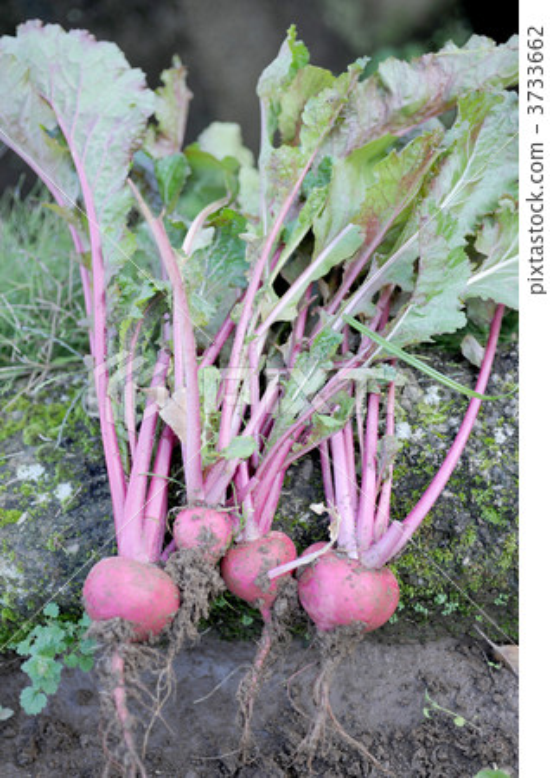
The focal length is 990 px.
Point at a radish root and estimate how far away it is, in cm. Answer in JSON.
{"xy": [265, 659], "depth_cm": 62.0}
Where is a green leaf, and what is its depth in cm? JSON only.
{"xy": [422, 90], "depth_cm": 74.4}
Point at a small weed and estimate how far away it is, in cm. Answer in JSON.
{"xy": [52, 656], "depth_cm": 63.3}
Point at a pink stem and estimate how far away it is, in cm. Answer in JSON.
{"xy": [101, 344], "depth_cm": 69.4}
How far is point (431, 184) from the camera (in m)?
0.70
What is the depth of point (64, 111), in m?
0.73
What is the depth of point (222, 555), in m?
0.63
